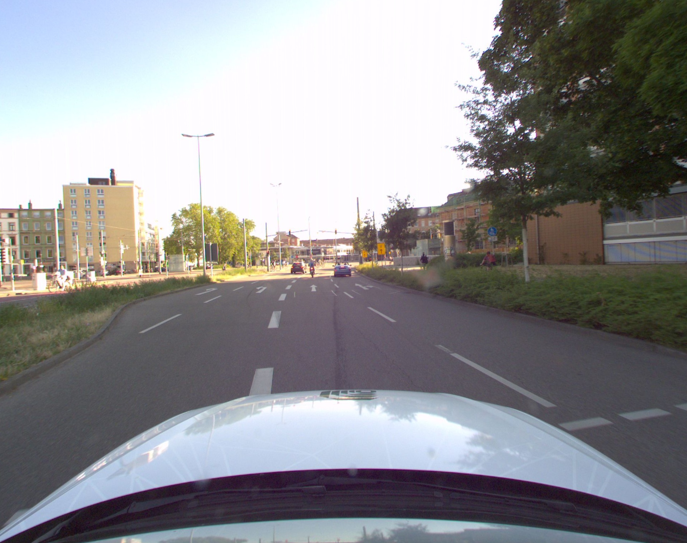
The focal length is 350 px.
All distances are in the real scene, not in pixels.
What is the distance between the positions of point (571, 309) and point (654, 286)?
4.80 feet

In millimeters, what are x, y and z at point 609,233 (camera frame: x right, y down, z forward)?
(19051, -2714, 24578)

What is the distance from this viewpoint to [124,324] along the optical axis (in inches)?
360

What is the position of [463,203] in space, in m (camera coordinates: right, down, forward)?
(22.50, -12.53, 63.90)

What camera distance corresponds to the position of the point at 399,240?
21.1 meters

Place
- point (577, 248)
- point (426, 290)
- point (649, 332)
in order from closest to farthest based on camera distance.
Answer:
point (649, 332) < point (426, 290) < point (577, 248)

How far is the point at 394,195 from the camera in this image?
20645 mm

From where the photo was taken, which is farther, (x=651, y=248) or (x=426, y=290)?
(x=651, y=248)

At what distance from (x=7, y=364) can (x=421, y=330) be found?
23.0ft

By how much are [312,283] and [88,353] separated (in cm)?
1798

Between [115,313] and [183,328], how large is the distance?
3.70m

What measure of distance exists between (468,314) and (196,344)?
672 cm

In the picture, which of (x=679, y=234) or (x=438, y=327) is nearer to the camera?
(x=438, y=327)

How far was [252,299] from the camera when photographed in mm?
14733

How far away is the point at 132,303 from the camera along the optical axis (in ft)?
44.5

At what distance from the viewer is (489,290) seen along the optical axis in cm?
987

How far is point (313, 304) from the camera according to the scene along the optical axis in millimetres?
12474

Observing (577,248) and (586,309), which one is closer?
(586,309)

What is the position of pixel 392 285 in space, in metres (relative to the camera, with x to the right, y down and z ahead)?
(2.81, 0.75, 19.97)

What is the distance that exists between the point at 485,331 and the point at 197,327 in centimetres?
663

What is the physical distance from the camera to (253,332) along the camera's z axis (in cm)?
769

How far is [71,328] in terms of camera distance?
789 centimetres

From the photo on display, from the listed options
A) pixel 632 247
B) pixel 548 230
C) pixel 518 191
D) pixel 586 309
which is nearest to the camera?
pixel 586 309
